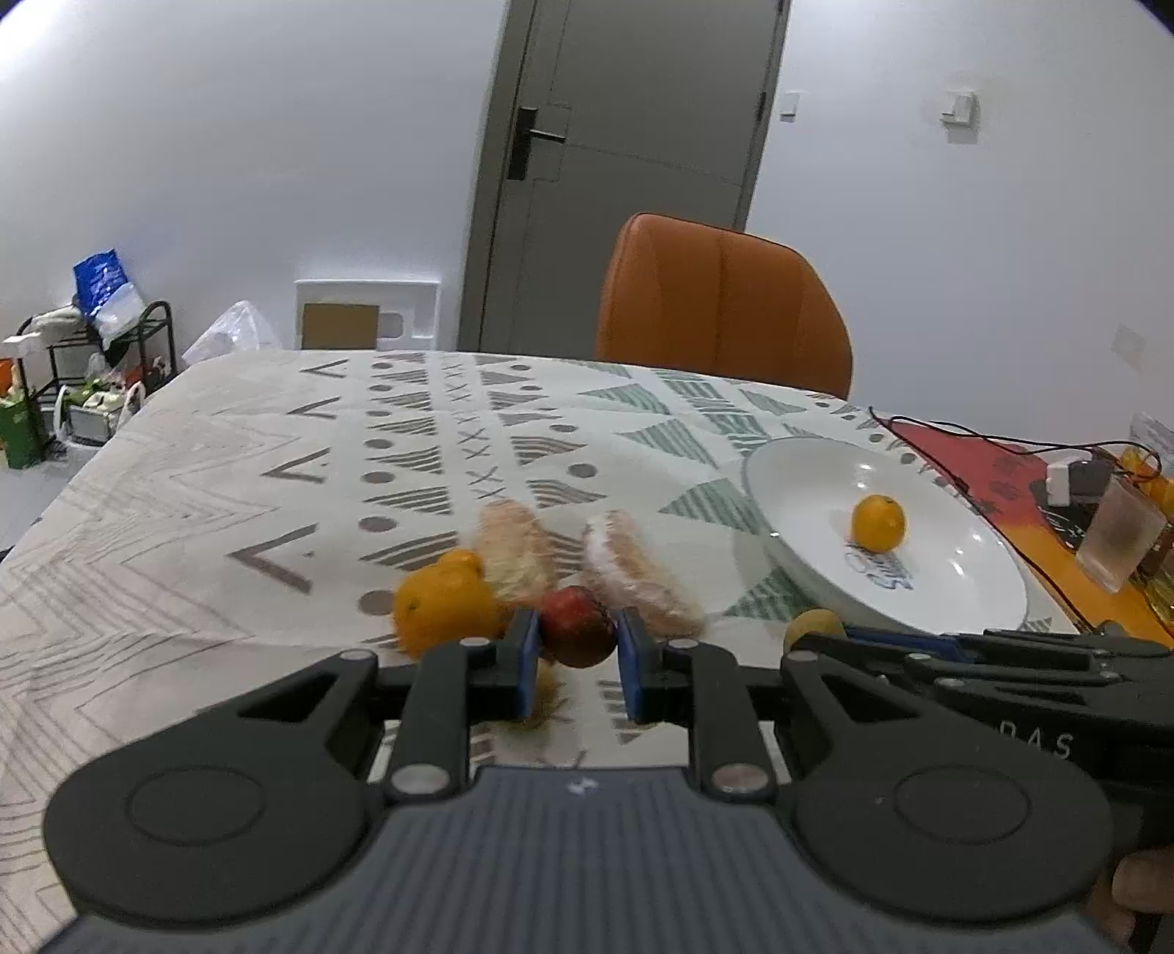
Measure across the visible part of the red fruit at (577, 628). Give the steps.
True size ~ 2.2 cm
Opposite edges: (577, 585), (577, 668)
Size in pixels = 668 - 585 = 83 px
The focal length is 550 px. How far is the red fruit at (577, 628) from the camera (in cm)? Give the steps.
Distance from the camera = focal length * true size / size in pixels = 550 * 2.2 / 83 = 14.6 cm
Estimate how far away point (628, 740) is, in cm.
18.8
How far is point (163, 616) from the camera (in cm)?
17.9
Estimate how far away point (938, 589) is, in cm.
29.3
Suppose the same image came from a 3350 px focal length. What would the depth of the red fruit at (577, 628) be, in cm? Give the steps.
Distance from the camera = focal length * true size / size in pixels = 3350 * 2.2 / 83 = 88.8 cm
